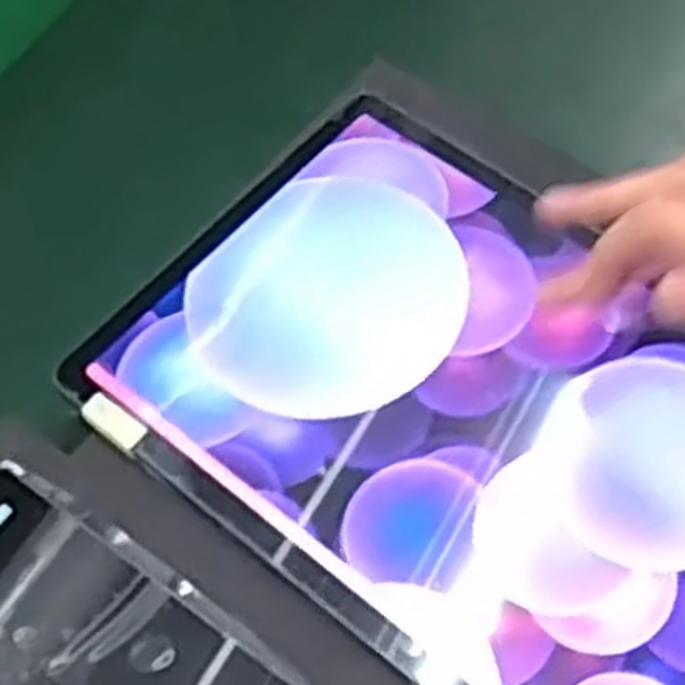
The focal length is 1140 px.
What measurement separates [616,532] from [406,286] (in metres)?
0.114

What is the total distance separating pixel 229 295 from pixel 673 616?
18.6cm

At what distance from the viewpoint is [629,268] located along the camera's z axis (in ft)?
1.138

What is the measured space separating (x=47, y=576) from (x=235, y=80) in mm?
240

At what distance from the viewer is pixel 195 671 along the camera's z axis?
1.150ft

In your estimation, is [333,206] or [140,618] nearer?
[140,618]

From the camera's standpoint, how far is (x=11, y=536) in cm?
37.6

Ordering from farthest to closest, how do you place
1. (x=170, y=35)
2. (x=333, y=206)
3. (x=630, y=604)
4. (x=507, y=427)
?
(x=170, y=35), (x=333, y=206), (x=507, y=427), (x=630, y=604)

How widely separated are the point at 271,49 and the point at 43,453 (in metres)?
0.215

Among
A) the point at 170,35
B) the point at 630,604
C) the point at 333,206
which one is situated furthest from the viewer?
the point at 170,35

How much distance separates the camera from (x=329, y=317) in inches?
16.00

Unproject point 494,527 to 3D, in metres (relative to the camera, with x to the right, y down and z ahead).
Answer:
(0.049, 0.058, 0.363)

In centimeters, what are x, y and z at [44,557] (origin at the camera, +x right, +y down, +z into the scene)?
(-9.0, 6.5, 36.9)

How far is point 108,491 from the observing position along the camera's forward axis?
1.266 feet

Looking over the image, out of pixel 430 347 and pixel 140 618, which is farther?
pixel 430 347

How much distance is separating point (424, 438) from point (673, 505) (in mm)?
84

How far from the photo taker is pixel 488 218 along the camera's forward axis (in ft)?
1.374

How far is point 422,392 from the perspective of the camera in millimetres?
386

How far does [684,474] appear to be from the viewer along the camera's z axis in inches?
14.33

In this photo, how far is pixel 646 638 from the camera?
0.338 m

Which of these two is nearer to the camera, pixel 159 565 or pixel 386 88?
pixel 159 565

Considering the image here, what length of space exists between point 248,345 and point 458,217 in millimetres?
90

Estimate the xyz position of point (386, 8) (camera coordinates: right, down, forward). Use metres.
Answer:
(0.020, -0.154, 0.518)
